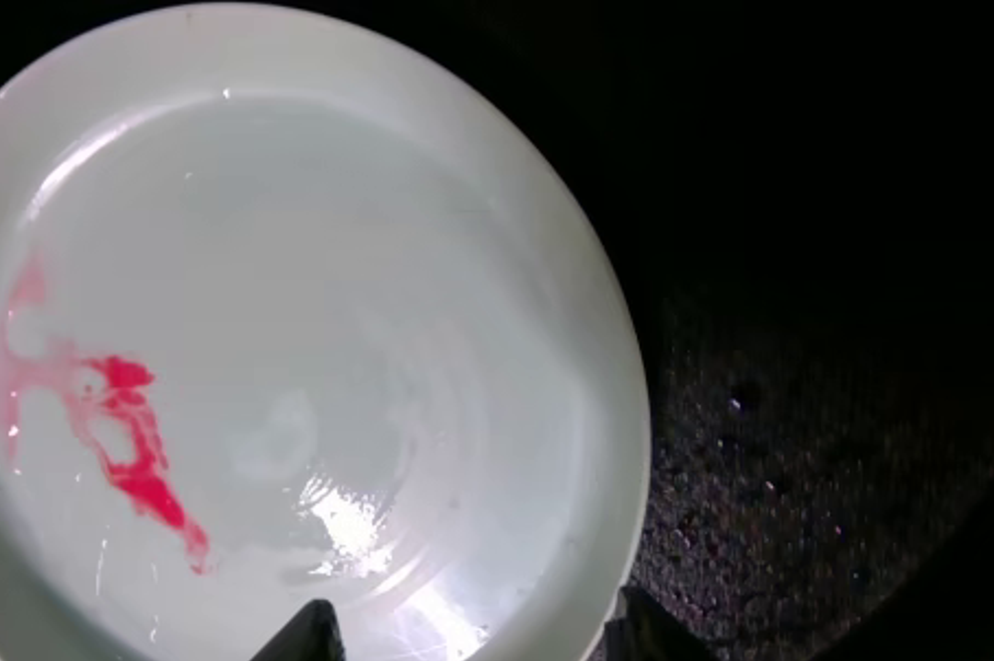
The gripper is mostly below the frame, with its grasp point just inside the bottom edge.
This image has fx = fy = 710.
The axial distance from the jaws to the plate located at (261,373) is 0.08m.
The left/right gap between the gripper fingers and the plate measures 0.05m left.
